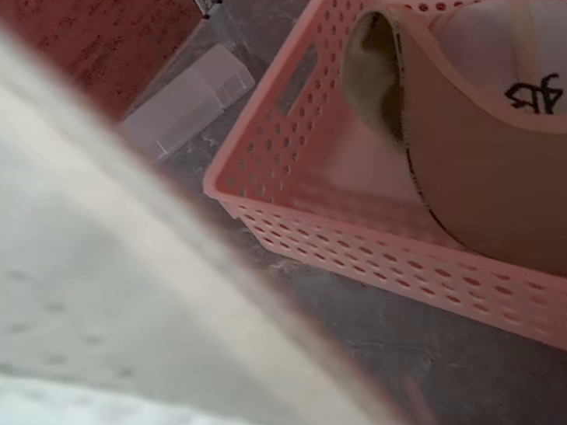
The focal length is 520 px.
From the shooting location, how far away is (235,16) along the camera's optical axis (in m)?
0.626

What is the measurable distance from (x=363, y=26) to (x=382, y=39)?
0.059 ft

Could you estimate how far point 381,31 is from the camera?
372 millimetres

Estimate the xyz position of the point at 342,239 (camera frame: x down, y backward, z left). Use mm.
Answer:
(14, -322, -32)

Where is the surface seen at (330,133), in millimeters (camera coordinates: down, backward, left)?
(-64, -451, -36)

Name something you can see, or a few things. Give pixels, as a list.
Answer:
- inner band (29,412)

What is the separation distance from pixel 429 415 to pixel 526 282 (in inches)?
3.86

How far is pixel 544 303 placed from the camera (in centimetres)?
27.2

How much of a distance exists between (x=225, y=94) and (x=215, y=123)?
0.030 m

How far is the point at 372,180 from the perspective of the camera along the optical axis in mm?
413

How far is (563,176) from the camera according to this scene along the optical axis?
32.7 centimetres

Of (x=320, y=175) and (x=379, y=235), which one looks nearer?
(x=379, y=235)

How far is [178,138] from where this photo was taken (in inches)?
20.72

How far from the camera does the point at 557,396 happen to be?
300 mm

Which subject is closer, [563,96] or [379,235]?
[379,235]

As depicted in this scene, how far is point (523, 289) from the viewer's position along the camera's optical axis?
268mm

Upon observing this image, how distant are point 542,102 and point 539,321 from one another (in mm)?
150

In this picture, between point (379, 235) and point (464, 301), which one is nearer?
point (379, 235)
